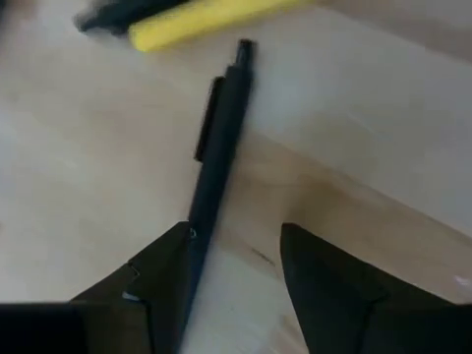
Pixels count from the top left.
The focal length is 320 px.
Input: What move in the gripper's own frame would carry the fingertips to the dark pen at [220, 139], in meters?
Output: Left: 0.006 metres, up: 0.032 metres and forward: 0.009 metres
